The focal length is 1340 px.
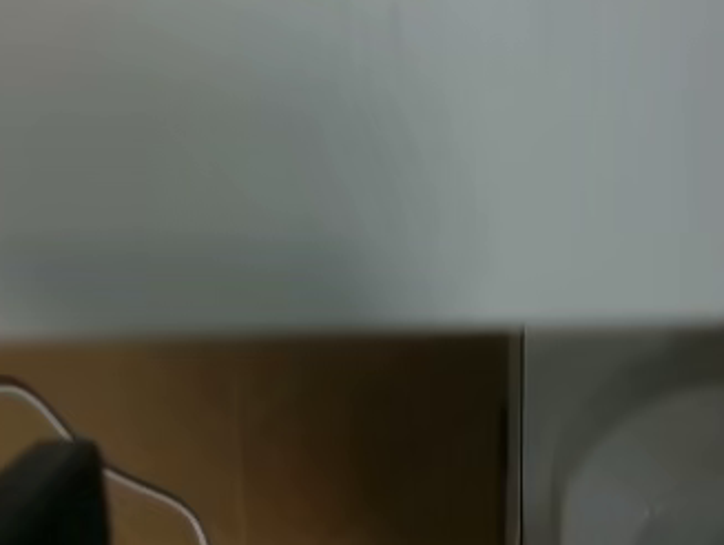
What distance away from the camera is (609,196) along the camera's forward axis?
27.7 cm

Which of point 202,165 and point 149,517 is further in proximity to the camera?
point 149,517

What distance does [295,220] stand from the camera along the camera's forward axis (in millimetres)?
282

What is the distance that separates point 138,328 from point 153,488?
7.3 centimetres

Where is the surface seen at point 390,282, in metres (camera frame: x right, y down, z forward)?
(0.006, 0.002, 0.286)

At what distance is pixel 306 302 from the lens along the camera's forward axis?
289mm

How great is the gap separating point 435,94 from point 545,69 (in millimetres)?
23

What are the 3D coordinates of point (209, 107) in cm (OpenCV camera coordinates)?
(-3.1, -3.4, 27.6)

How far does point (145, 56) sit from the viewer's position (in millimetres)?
274

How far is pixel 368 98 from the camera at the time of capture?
27.3cm

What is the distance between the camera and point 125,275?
289 mm

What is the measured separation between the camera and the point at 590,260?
28.2 centimetres

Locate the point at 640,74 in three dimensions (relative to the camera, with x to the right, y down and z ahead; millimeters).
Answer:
(57, -40, 269)

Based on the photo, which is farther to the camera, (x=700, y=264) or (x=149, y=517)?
(x=149, y=517)

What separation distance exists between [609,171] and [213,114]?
0.271 feet

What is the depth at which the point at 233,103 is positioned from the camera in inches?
10.83

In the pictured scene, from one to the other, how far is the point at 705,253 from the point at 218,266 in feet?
0.338

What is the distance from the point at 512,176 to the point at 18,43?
0.104 meters

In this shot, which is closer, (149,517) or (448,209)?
(448,209)

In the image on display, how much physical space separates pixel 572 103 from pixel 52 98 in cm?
10.6

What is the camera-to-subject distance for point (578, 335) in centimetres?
30.2
